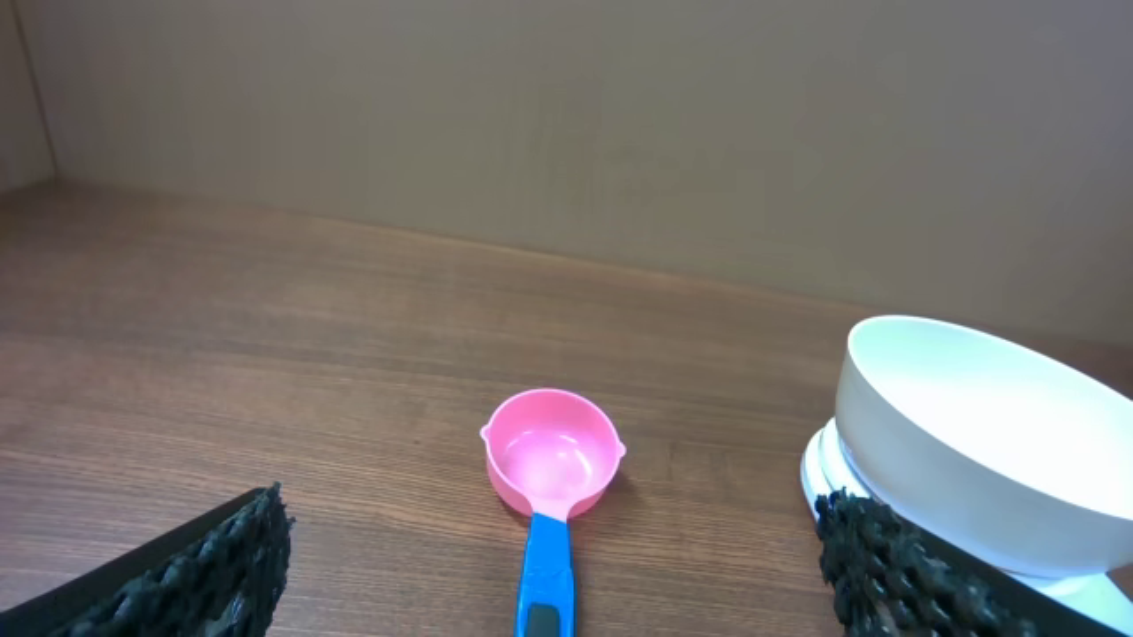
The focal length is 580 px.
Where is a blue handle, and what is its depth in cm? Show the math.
Position in the image: (544, 609)
Opposite edges: (523, 575), (572, 575)
Span in the image = 572 - 523 = 49 px
Physical span ≈ 2.2 cm
Depth = focal length × physical span / span in the image = 580 × 2.2 / 49 = 26.0 cm
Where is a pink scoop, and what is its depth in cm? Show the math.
Position in the image: (556, 450)
Opposite edges: (510, 506), (585, 400)
Span in the image = √((585 - 510)² + (506 - 400)²) = 130 px
Physical span ≈ 7.5 cm
Depth = focal length × physical span / span in the image = 580 × 7.5 / 130 = 33.5 cm
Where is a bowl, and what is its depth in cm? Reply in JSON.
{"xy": [985, 432], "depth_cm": 36.4}
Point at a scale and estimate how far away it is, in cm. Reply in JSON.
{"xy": [1087, 593], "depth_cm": 29.6}
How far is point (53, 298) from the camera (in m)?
0.41
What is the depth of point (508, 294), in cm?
52.8
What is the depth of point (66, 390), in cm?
33.2
